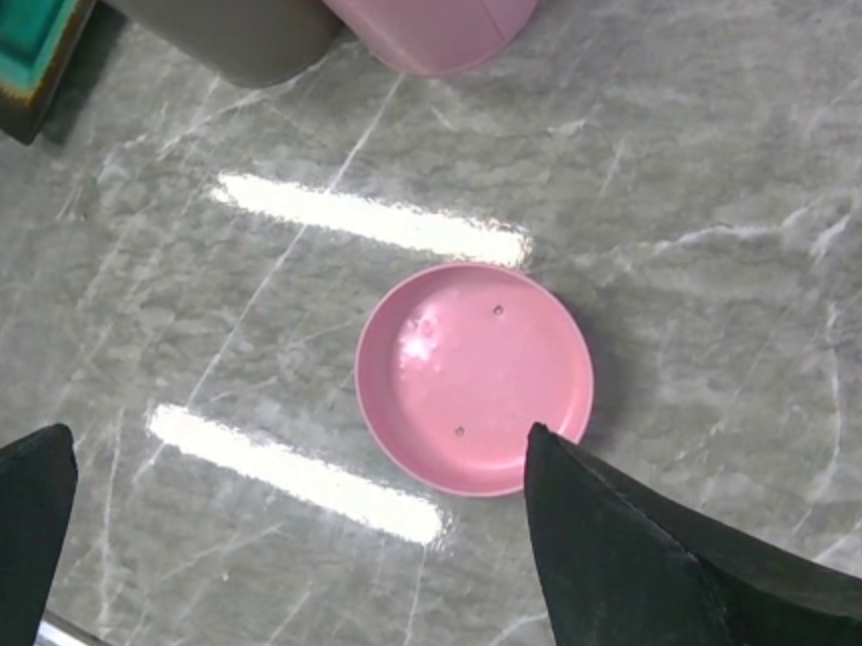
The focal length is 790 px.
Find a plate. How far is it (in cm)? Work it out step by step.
Position in the image: (475, 357)
Edge pixels: (385, 451), (558, 302)
Size in pixels = √((558 - 385)² + (451 - 302)²) = 228 px
Actual size ≈ 10.9 cm
Depth = focal length · actual size / size in pixels = 790 · 10.9 / 228 = 37.8 cm
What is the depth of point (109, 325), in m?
0.501
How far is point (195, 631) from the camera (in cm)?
46.3
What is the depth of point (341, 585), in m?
0.424
